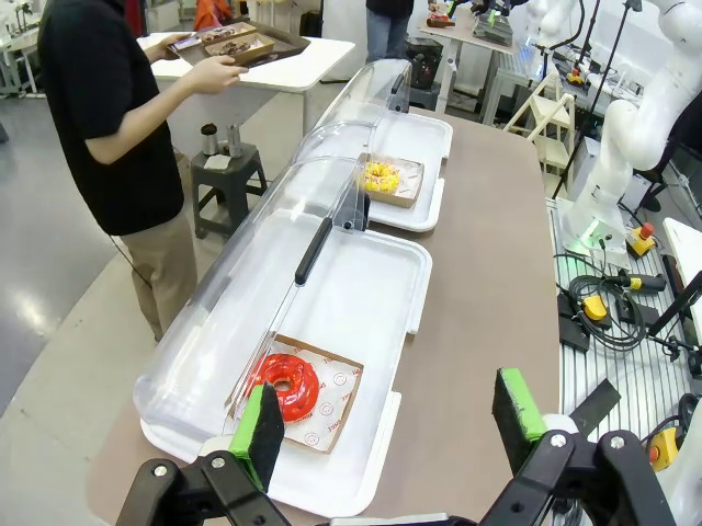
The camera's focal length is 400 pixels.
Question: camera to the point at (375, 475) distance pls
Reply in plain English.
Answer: 41.9 centimetres or so.

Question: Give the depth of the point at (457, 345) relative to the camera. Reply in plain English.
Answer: Estimated at 57.9 centimetres.

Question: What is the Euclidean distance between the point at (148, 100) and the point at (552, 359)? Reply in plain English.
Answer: Around 88.0 centimetres, point to point.

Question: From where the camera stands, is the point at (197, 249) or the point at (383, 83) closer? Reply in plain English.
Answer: Closer: the point at (383, 83)

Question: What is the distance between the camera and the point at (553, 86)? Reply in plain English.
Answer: The camera is 183.8 centimetres from the point at (553, 86).

